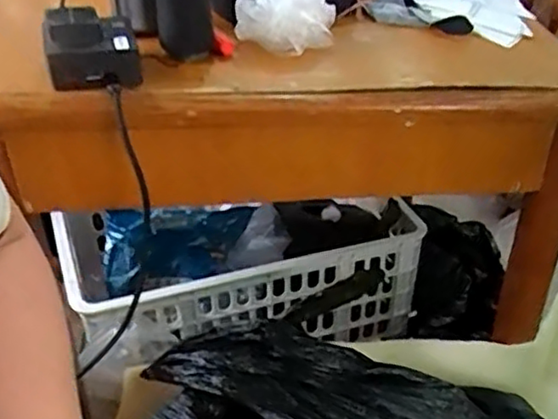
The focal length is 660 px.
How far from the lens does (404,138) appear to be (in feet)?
1.986

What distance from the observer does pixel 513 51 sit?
67.2cm

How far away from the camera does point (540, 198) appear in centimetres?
70.2

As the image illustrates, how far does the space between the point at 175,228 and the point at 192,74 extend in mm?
319

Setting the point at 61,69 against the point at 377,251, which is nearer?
the point at 61,69

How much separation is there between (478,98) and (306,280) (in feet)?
1.331

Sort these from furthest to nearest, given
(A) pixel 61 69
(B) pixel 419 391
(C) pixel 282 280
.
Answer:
(C) pixel 282 280
(B) pixel 419 391
(A) pixel 61 69

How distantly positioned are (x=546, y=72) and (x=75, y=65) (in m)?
0.426

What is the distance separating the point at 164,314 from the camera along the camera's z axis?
2.879 ft

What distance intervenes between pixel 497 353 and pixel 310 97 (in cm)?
42.0

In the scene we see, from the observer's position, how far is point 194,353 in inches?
29.07

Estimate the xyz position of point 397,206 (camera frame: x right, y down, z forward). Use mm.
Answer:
(177, -4, 968)

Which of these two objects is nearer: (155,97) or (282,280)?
(155,97)

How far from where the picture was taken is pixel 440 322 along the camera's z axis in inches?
38.80

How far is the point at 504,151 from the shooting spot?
0.607 meters

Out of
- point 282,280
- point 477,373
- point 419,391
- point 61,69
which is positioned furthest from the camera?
point 282,280

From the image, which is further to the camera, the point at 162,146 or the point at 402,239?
the point at 402,239

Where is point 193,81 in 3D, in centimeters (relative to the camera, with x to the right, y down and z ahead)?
(-7.1, -10.9, 59.9)

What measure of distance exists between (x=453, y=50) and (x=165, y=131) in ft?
1.010

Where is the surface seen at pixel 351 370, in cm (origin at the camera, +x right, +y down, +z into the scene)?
(7.8, 17.5, 70.2)

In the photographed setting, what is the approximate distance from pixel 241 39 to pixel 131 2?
10.3cm

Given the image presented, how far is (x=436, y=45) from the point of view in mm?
695

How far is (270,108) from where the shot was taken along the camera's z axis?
23.00 inches
